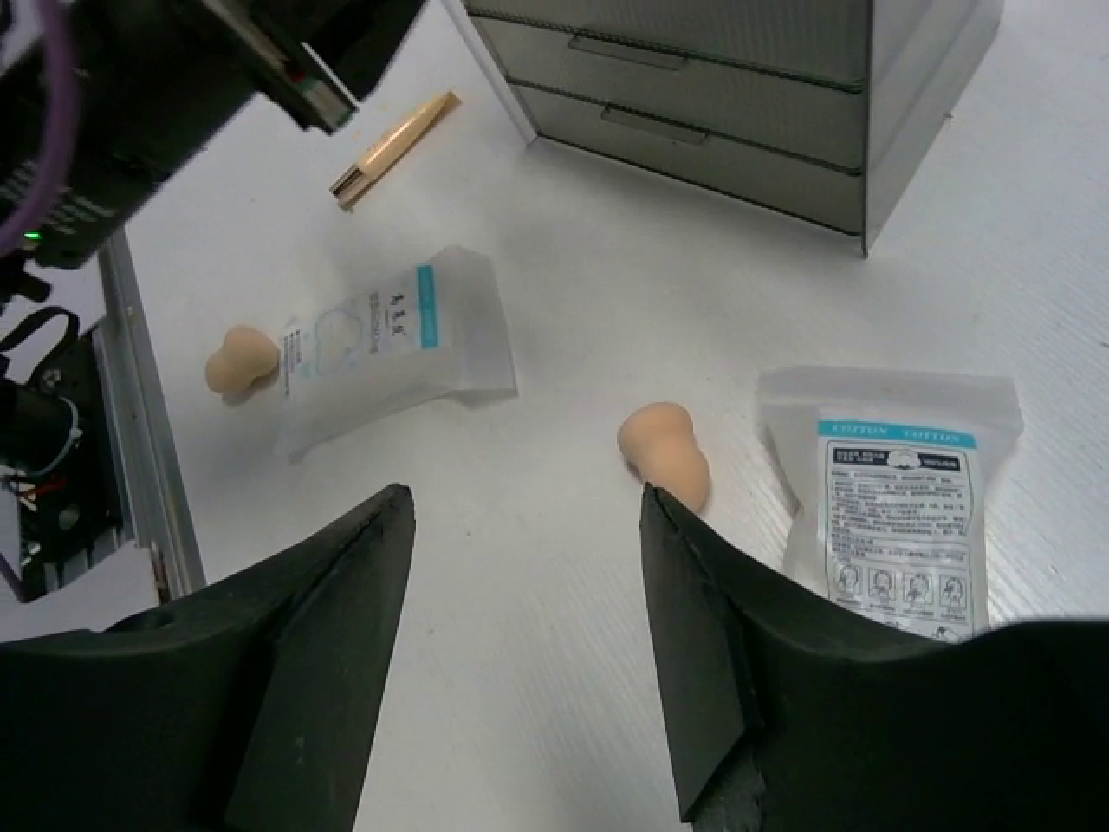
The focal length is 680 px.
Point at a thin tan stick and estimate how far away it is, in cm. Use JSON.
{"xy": [397, 148], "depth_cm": 52.6}
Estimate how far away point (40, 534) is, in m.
0.518
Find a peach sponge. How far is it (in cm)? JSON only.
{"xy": [666, 456], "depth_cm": 32.7}
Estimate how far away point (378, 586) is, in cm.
12.0
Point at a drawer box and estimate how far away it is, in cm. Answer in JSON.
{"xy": [747, 89], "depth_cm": 30.7}
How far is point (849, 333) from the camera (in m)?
0.347
